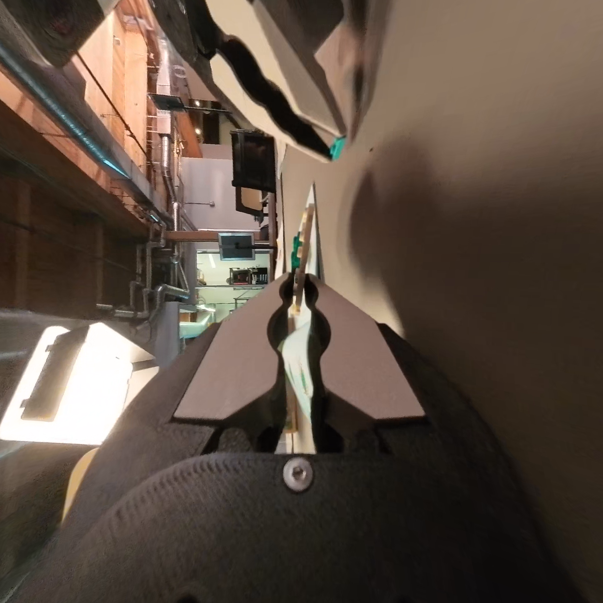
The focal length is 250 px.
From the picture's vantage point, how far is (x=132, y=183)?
3.794 m

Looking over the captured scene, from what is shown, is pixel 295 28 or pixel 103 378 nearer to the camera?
pixel 295 28

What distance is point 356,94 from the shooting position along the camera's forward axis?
13.8 centimetres

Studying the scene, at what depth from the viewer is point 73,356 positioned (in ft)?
1.552

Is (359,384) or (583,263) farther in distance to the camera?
(359,384)

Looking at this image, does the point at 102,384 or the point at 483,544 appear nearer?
the point at 483,544

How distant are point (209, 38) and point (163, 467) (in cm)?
22.5

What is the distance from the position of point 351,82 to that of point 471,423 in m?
0.177

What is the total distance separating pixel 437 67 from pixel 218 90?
0.527ft

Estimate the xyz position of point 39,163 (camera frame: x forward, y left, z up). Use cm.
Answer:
(260.8, 270.2, 142.0)

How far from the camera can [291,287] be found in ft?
0.413

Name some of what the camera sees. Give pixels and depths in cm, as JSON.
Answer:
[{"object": "round tan studded plate", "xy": [308, 228], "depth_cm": 12.0}, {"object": "teal brick", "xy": [337, 150], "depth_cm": 14.6}]

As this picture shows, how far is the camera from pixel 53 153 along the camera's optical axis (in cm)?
267.9

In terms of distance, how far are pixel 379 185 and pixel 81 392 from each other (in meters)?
0.641

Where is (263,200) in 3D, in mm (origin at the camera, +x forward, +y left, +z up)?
(2792, 414, 1114)

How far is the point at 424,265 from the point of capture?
3.41 inches

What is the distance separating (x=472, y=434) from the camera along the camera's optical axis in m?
0.061

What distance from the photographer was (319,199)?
229mm
